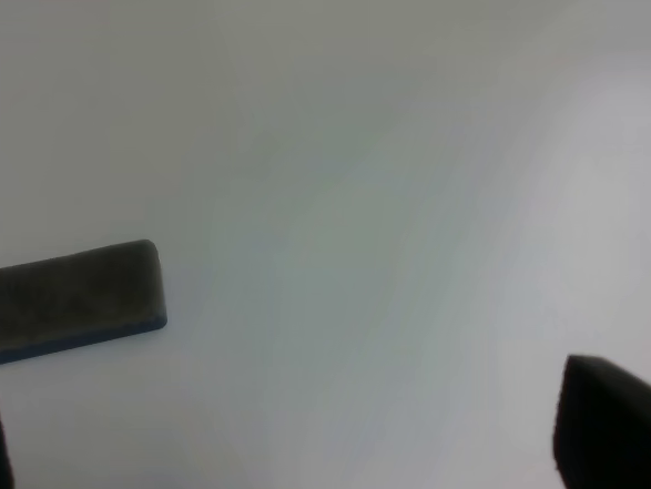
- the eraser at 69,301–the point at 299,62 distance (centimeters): 26.4
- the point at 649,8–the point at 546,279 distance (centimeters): 30.9
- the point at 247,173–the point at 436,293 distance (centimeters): 16.0
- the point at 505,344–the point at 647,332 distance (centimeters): 8.8
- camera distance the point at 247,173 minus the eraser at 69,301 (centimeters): 7.5
